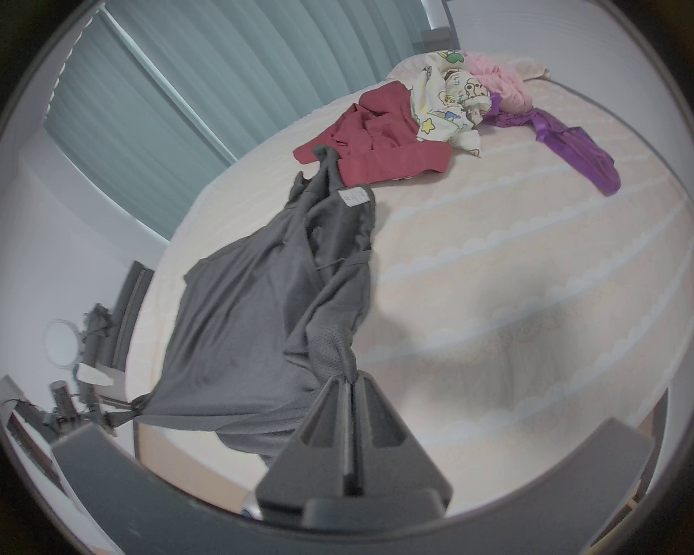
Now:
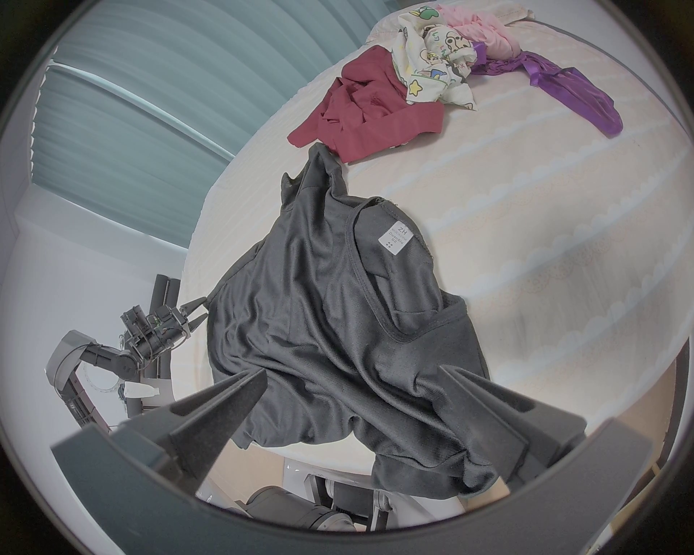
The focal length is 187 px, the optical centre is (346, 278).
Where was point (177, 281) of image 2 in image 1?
[151, 272]
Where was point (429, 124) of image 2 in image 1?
[436, 162]
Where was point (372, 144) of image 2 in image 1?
[376, 172]
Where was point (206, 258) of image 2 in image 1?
[185, 255]
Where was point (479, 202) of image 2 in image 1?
[475, 245]
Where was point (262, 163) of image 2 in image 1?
[262, 171]
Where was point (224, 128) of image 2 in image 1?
[234, 130]
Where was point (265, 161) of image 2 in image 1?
[265, 170]
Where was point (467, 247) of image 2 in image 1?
[459, 289]
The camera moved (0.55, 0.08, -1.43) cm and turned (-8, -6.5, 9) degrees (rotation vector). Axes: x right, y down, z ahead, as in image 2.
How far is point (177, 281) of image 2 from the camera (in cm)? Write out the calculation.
Match in image 1: (151, 272)
Lens distortion: too large to triangulate
Depth ≈ 182.9 cm
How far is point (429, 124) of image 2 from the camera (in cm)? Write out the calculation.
Match in image 1: (436, 162)
Lens distortion: too large to triangulate
Depth ≈ 17.7 cm
